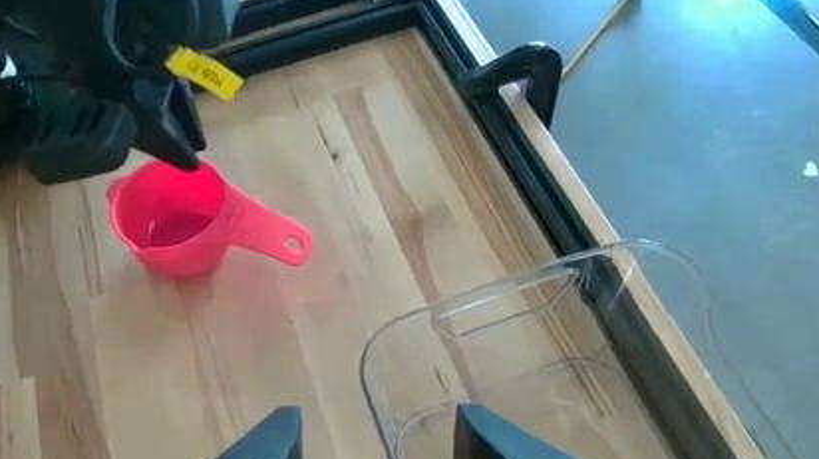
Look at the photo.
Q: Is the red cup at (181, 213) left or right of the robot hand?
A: left
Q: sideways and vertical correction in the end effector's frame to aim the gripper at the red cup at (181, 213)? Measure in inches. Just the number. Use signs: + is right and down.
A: [-4.6, 1.5]
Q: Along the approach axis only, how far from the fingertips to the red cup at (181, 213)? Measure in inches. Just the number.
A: 14.9
